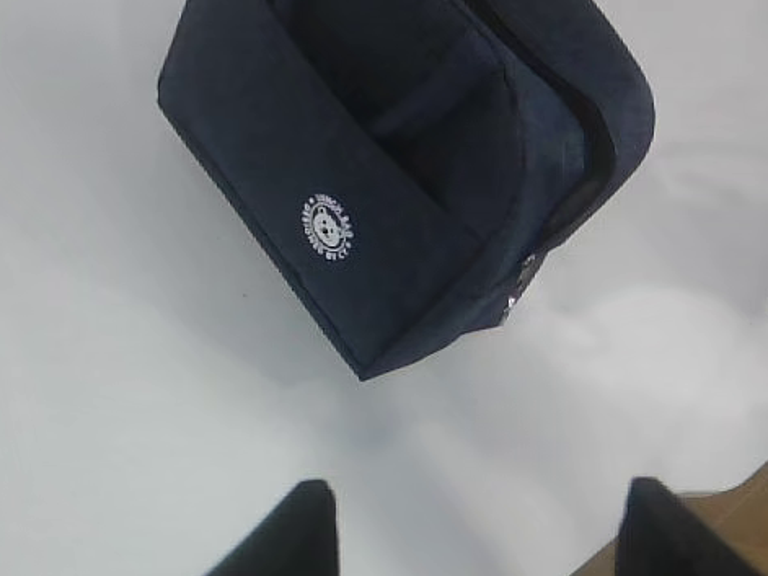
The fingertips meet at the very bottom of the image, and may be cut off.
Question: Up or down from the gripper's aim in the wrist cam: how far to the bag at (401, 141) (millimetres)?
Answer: Up: 18 mm.

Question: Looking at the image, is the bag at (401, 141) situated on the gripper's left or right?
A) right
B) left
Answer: B)

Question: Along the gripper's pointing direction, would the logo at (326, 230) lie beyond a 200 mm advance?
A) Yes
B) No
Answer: A)

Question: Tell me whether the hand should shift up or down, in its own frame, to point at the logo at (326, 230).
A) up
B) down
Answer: B)

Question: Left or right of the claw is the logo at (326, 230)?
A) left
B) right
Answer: A)

